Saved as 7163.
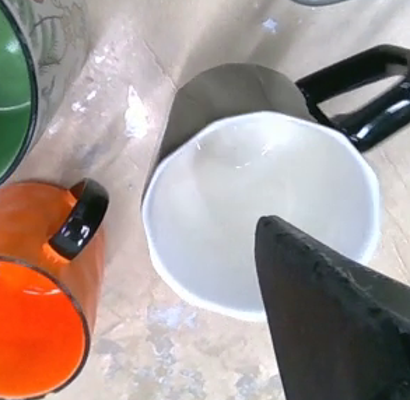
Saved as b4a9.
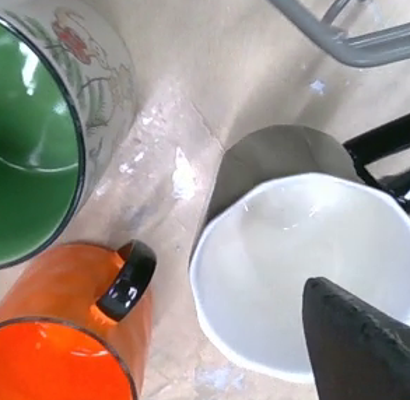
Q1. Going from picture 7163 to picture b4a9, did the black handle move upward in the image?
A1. No.

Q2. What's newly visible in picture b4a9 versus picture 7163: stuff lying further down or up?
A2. Up.

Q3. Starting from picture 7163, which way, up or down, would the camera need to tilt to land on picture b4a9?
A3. Up.

